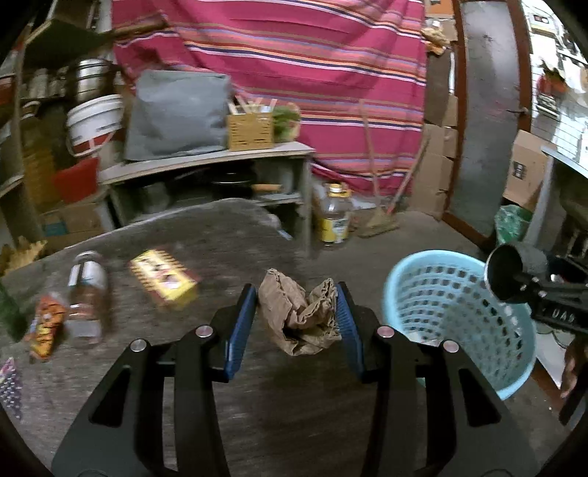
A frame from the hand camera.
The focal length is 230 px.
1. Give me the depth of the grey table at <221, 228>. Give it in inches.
15.0 in
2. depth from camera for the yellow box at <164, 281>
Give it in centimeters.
24.2 cm
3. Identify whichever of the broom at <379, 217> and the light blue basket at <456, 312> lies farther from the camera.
the broom
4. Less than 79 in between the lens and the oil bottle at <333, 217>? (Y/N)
Y
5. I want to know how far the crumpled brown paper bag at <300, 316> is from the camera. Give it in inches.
4.3 in
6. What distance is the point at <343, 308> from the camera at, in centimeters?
9.5 cm
